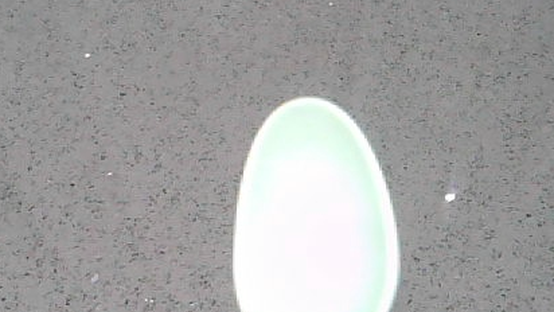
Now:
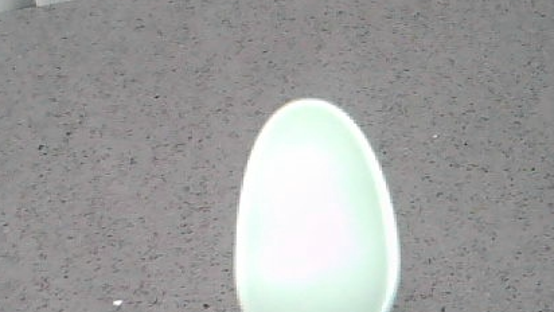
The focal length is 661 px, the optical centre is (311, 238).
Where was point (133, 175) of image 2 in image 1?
[463, 95]
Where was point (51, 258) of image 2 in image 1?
[395, 150]
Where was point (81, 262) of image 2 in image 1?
[420, 158]
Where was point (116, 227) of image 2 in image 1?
[449, 135]
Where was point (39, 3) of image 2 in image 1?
out of view
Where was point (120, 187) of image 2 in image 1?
[451, 103]
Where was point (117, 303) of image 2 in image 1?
[453, 196]
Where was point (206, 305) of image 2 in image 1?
[530, 214]
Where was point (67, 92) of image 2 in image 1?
[404, 17]
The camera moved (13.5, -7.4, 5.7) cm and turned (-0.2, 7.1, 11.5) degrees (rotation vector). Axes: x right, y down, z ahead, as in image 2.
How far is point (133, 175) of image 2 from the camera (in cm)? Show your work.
Match in image 1: (463, 95)
Lens distortion: small
Corrected for the turn = (463, 95) rotated by (0.2, -7.1, -11.5) degrees = (348, 76)
Shift in x = 348 - 133 = 215 px
Pixels from centre = 348 - 311 = 37 px
Depth = (focal length · move right - pixels from centre · move ahead) / shift = (661 · 13.5 - 37 · 5.7) / 215 = (8923.5 - 210.9) / 215 = 8712.6 / 215 = 40.5 cm
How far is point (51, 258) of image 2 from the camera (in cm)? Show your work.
Match in image 1: (395, 150)
Lens distortion: small
Corrected for the turn = (395, 150) rotated by (0.2, -7.1, -11.5) degrees = (294, 141)
Shift in x = 294 - 51 = 243 px
Pixels from centre = 294 - 311 = -17 px
Depth = (focal length · move right - pixels from centre · move ahead) / shift = (661 · 13.5 - (-17) · 5.7) / 243 = (8923.5 - (-96.9)) / 243 = 9020.4 / 243 = 37.1 cm
